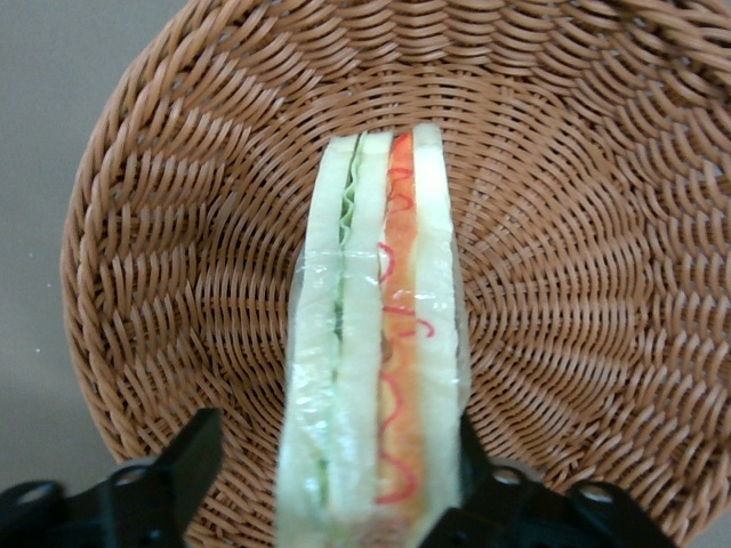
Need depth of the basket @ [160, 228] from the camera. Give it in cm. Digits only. 19.0
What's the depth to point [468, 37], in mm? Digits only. 176
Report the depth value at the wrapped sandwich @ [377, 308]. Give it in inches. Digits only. 5.3
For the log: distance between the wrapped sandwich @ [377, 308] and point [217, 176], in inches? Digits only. 4.3
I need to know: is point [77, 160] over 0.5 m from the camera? No
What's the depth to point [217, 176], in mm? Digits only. 200
